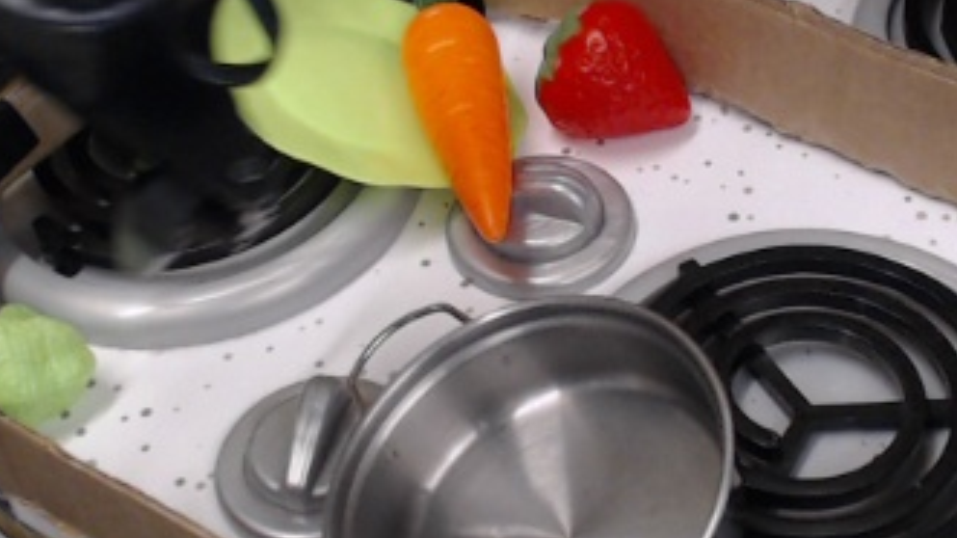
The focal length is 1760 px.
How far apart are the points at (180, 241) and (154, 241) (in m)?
0.009
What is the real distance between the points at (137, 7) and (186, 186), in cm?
5.9
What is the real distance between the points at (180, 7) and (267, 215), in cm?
4.9
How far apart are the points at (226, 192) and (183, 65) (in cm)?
2.9
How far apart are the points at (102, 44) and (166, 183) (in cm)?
4.3
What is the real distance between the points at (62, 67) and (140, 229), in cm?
4.9
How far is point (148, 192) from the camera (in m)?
0.366
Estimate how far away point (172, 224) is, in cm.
36.6
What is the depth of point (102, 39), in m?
0.330
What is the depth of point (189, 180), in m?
0.365
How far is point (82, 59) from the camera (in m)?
0.333
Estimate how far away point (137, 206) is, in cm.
36.8
